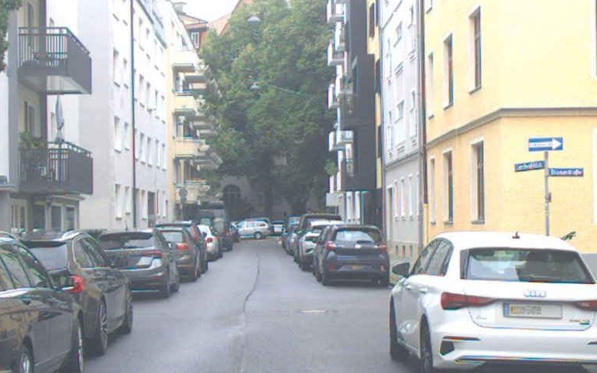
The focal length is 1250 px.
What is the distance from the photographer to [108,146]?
52.4 m

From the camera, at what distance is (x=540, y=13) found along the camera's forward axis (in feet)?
97.7

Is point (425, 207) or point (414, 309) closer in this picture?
point (414, 309)

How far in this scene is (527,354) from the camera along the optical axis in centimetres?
1094

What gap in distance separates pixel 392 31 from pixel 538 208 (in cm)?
2289

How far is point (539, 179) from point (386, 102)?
25503 mm

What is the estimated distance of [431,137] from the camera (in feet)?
137

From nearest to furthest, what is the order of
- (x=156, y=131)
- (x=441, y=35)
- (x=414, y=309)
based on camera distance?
(x=414, y=309) → (x=441, y=35) → (x=156, y=131)

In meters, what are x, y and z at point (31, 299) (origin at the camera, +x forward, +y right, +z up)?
(8.97, -1.92, -0.78)

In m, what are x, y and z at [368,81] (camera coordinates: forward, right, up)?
(59.46, 3.35, 4.72)

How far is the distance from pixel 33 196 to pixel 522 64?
45.0 ft

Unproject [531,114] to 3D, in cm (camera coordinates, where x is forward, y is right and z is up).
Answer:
(2968, 552, 161)

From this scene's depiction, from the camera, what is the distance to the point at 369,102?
195ft

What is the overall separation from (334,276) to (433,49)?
11.6m

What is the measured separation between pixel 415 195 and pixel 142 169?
22120 mm

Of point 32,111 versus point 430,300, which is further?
point 32,111

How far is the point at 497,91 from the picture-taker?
3036 centimetres

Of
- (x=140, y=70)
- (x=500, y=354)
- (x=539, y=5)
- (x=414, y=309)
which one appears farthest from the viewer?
(x=140, y=70)

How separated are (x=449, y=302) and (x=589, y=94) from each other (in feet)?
64.3

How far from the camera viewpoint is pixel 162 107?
76.4m

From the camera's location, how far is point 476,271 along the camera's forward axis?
1110 centimetres

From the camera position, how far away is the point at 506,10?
1173 inches

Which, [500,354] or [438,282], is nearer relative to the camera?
[500,354]
